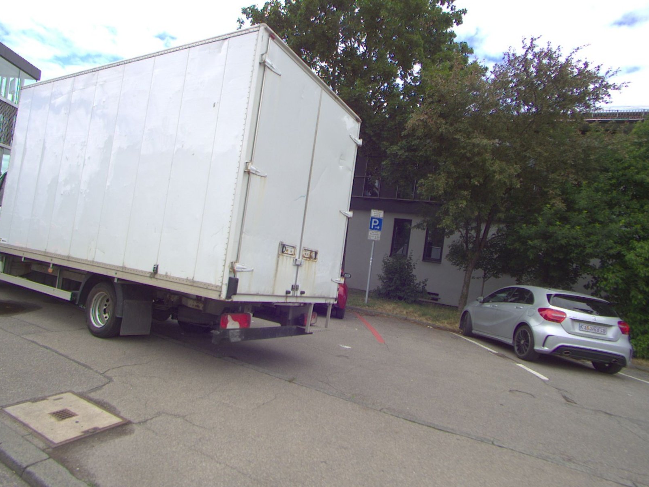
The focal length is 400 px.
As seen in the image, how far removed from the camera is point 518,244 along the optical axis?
1117 cm

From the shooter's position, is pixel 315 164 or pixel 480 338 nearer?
pixel 315 164

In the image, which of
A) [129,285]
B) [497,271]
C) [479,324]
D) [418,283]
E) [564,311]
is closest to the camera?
[129,285]

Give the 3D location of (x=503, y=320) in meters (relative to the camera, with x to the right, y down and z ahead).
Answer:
(3.79, 1.58, 8.71)

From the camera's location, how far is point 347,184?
5.62 meters

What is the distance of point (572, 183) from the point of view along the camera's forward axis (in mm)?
10626

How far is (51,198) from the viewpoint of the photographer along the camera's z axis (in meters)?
5.40

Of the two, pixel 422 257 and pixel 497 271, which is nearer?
pixel 497 271

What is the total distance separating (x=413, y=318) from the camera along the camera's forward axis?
1246cm

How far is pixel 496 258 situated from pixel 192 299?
599 inches

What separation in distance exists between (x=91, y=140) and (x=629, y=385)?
9013 mm

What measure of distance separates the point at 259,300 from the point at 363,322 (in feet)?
19.5

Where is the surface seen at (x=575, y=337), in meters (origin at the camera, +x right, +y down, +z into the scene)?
(4.38, 1.58, 7.22)

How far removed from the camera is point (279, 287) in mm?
4341

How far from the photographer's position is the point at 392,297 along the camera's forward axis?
15524mm

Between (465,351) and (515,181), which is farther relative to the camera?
(515,181)

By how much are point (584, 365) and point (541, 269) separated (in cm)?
458

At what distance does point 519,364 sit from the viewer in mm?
7280

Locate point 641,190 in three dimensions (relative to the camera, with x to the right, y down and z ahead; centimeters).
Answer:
(829, -132, 1103)

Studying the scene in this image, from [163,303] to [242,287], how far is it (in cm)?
236

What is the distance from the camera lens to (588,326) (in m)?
7.39

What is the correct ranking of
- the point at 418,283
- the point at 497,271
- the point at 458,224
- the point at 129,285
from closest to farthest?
the point at 129,285, the point at 458,224, the point at 497,271, the point at 418,283

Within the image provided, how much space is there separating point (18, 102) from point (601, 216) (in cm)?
1273
